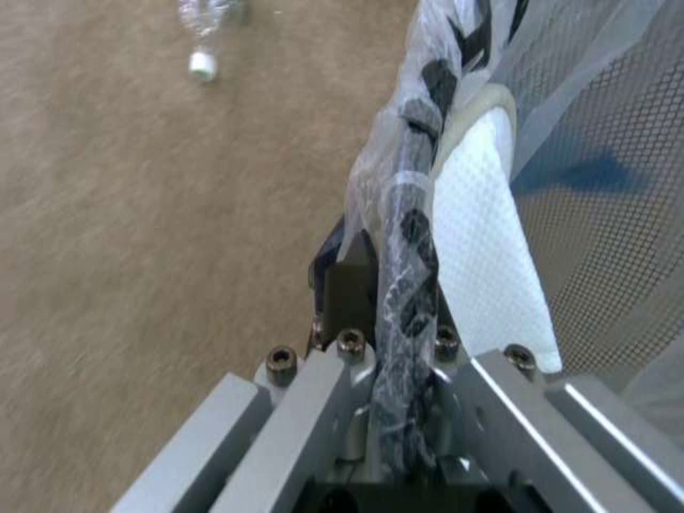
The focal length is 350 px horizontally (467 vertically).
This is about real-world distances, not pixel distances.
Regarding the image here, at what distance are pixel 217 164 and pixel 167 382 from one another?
0.688 ft

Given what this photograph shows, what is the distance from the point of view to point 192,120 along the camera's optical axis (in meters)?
0.47

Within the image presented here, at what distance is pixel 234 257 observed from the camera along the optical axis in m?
0.42

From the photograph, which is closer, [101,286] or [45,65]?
[101,286]

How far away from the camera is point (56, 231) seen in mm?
399

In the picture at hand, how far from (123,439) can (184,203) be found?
209 millimetres

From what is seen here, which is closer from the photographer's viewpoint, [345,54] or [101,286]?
[101,286]

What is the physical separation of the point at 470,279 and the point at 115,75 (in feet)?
1.69

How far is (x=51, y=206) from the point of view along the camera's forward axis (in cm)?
40.5

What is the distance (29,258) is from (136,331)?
13.8cm

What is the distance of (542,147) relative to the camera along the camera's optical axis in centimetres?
20.0

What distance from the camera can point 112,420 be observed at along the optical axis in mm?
358

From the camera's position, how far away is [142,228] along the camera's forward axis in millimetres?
416

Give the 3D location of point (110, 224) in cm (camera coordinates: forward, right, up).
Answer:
(41.1, -27.7, 3.2)

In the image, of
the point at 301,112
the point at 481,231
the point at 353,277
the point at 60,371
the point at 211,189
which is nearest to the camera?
the point at 353,277

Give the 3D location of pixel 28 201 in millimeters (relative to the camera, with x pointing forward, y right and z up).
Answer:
(403, -369, 51)

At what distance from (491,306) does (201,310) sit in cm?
33.5

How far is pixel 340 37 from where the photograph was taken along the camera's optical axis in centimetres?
54.7

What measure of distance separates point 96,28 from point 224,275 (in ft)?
1.09

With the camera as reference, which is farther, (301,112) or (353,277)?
(301,112)

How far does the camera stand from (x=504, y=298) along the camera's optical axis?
15.9 cm

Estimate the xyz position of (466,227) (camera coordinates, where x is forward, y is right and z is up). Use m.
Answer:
(0.152, 0.054, 0.011)

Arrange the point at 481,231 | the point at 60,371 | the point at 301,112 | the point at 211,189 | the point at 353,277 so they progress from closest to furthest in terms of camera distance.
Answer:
the point at 353,277, the point at 481,231, the point at 60,371, the point at 211,189, the point at 301,112
